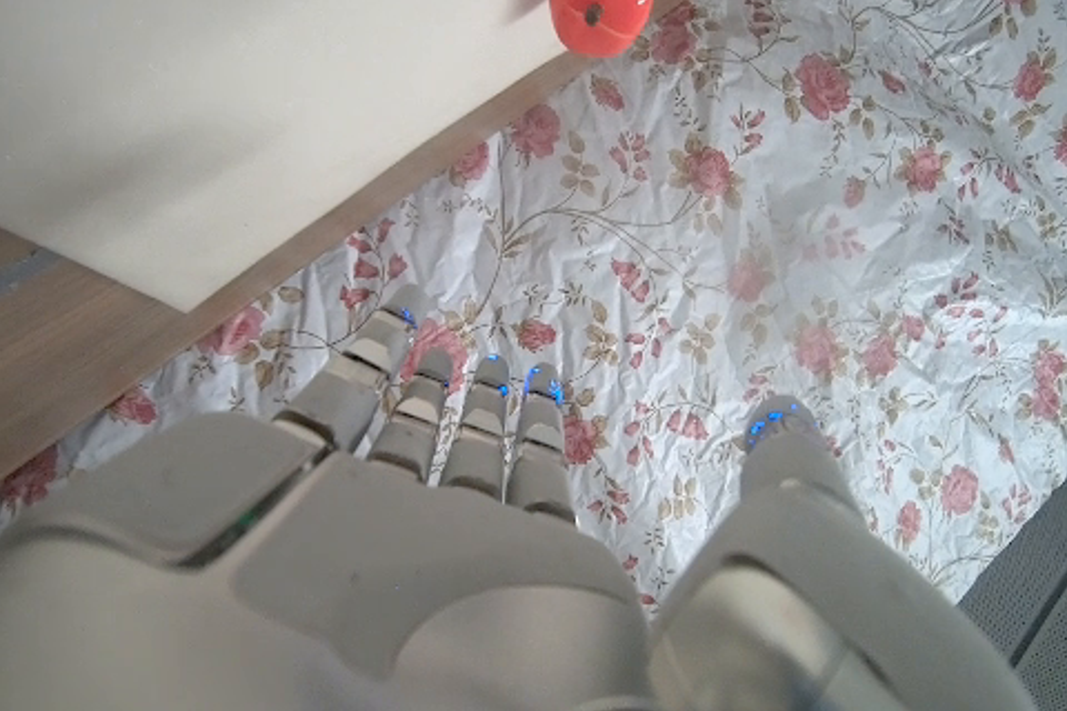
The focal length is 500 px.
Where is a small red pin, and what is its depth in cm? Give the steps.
Position in the image: (607, 29)
Edges: (552, 6), (650, 6)
Size in the image = 650 - 552 = 98 px
Real size ~ 5.2 cm
Distance from the camera = focal length * real size / size in the image = 500 * 5.2 / 98 = 26.5 cm
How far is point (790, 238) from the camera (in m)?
0.599
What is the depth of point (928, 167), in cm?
64.7
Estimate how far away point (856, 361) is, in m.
0.617
